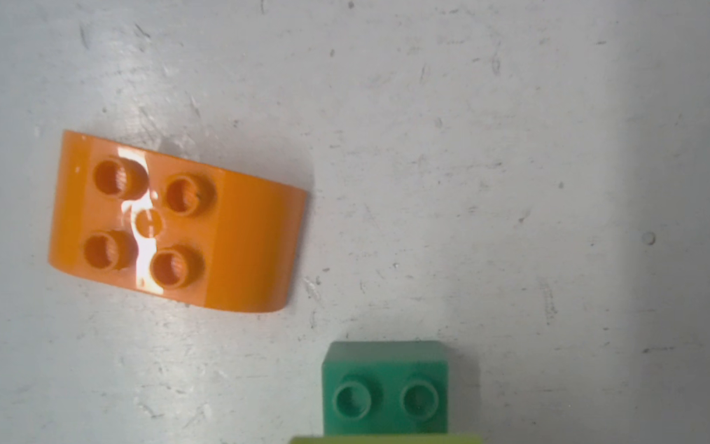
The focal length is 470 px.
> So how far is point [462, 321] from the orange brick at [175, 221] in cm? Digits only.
8.0
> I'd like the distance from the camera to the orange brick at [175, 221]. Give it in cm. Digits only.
11.5
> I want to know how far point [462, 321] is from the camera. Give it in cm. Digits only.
13.0
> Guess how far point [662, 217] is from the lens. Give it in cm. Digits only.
12.9
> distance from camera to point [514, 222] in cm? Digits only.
13.0
